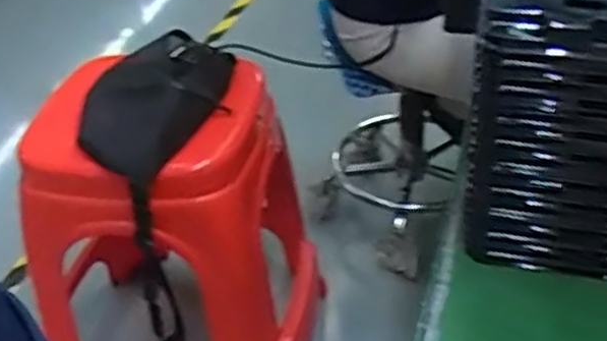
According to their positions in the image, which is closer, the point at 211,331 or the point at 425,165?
the point at 211,331

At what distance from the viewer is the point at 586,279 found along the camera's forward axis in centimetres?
37.5

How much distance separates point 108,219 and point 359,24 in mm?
476

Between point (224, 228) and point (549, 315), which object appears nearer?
point (549, 315)

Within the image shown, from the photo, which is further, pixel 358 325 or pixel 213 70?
pixel 358 325

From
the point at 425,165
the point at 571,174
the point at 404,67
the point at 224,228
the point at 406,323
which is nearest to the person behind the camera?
the point at 571,174

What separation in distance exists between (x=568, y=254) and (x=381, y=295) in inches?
43.11

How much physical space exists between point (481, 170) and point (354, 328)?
113.7cm

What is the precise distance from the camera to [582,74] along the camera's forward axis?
1.024ft

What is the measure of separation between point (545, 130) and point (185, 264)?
0.72 metres

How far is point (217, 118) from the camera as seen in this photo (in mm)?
1003

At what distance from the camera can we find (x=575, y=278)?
37.7 cm

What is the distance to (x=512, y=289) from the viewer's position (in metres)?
0.38

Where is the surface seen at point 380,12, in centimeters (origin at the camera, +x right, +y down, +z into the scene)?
(11.3, -23.1, 112.8)

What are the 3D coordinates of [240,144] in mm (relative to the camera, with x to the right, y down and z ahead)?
(-84, -35, 1035)

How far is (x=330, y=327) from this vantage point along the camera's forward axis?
1474 millimetres

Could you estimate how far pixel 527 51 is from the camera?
0.31 metres

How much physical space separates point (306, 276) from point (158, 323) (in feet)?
0.95

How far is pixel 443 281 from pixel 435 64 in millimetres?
771

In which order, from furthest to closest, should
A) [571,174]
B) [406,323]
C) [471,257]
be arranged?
[406,323], [471,257], [571,174]

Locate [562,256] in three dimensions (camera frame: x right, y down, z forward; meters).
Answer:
(0.126, 0.042, 0.373)

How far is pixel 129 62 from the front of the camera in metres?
1.02

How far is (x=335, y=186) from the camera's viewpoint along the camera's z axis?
5.152 feet
